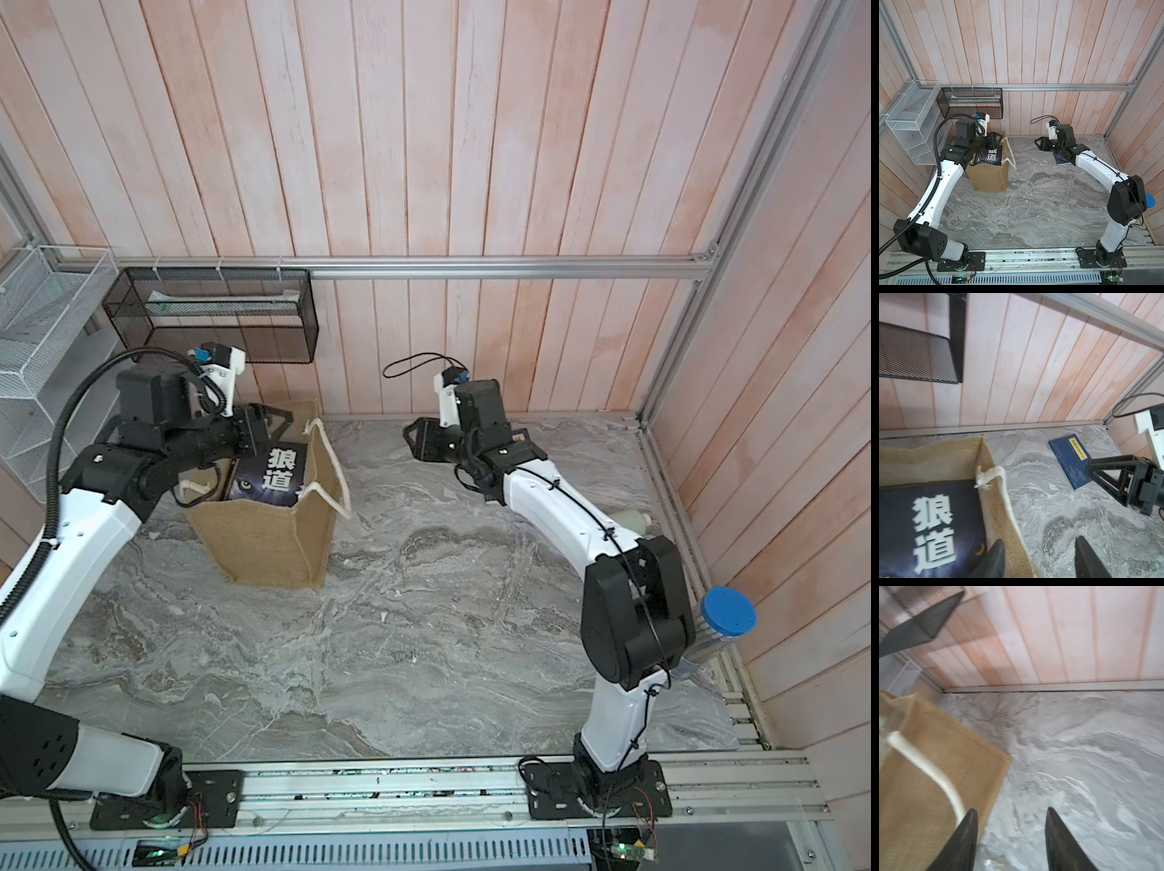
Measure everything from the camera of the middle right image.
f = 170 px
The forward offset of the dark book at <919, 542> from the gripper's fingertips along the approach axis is 9.1 cm.
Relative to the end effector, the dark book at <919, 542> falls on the left.
